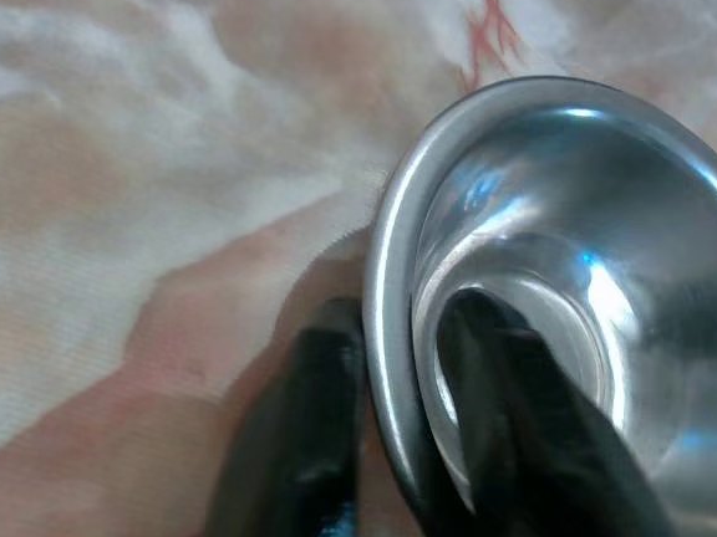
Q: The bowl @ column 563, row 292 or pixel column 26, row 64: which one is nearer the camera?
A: It looks like pixel column 26, row 64 is nearer.
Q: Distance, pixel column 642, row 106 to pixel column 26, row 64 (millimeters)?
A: Roughly 142 millimeters.
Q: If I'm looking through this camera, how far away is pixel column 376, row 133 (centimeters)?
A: Approximately 14 centimeters.
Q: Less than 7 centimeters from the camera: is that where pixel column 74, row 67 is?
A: no
